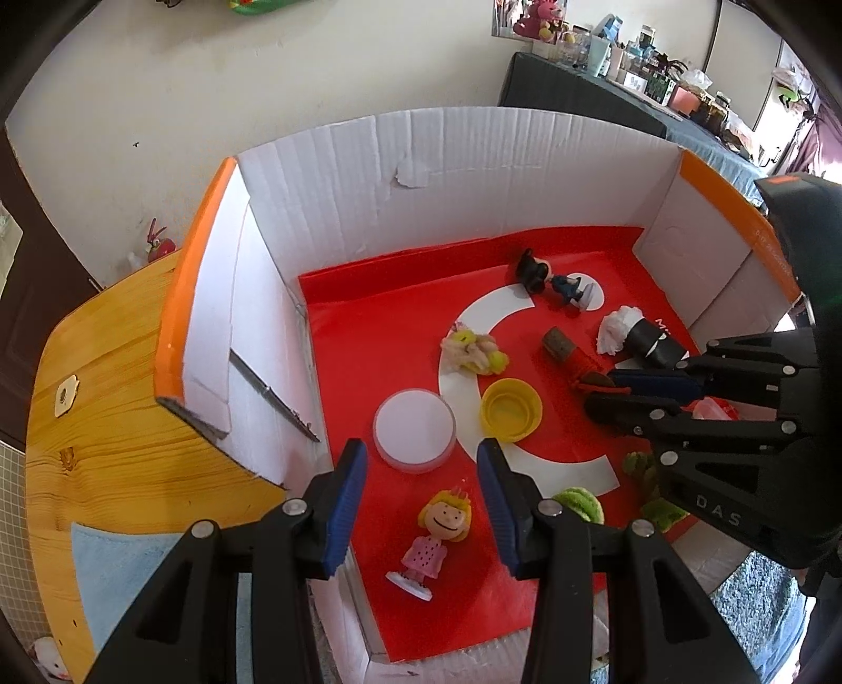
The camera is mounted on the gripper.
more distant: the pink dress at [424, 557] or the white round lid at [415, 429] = The white round lid
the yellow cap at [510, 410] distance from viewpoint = 0.152 metres
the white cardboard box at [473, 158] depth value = 0.135 metres
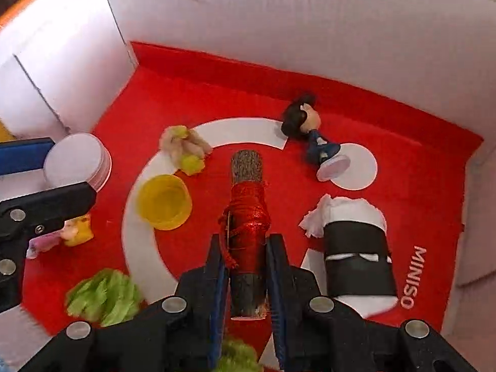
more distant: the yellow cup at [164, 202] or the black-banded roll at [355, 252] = The yellow cup
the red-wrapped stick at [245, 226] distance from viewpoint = 0.115 metres
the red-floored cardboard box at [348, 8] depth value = 0.123 metres
